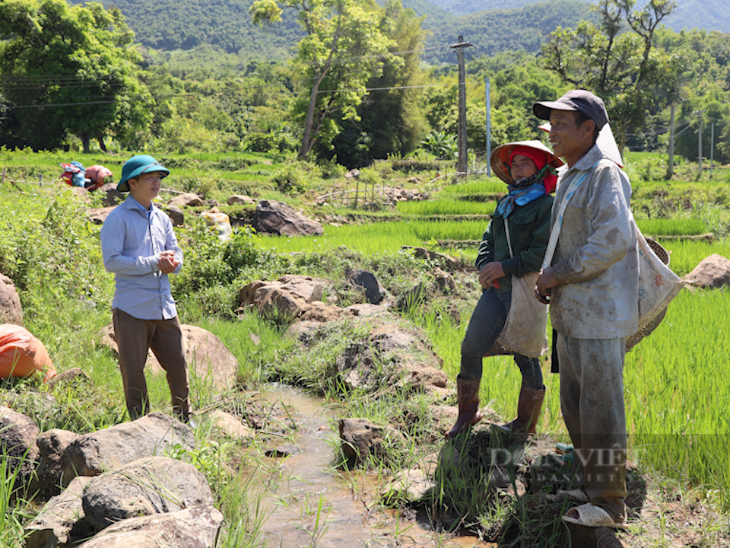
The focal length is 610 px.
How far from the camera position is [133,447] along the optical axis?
9.98 feet

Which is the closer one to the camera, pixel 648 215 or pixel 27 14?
pixel 648 215

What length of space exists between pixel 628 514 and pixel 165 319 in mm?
2788

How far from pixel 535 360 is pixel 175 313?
2.28 meters

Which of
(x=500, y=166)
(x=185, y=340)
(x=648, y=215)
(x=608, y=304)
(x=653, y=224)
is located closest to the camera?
(x=608, y=304)

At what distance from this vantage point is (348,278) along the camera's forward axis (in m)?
8.08

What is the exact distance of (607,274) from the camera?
269cm

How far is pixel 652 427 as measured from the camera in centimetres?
349

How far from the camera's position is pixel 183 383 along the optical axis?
4056 millimetres

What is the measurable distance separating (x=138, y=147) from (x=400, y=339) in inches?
1487

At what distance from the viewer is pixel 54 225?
301 inches

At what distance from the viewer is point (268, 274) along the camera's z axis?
8.33 metres

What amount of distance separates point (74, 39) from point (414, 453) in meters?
38.6

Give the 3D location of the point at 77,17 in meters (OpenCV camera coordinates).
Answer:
(-17.00, -15.19, 35.81)

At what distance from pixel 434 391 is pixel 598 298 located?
2.25 meters

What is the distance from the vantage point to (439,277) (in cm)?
820

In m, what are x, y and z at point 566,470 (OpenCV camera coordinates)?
(1.05, 1.02, 3.21)

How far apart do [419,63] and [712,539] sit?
153 ft

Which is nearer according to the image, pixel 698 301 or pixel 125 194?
pixel 698 301

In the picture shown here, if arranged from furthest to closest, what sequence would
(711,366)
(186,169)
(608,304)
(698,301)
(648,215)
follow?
(186,169) > (648,215) > (698,301) > (711,366) > (608,304)

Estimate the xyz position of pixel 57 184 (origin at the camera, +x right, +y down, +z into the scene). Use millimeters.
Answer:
(-5710, -1658, 11217)

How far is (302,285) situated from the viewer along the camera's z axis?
752cm

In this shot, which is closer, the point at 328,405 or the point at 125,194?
the point at 328,405
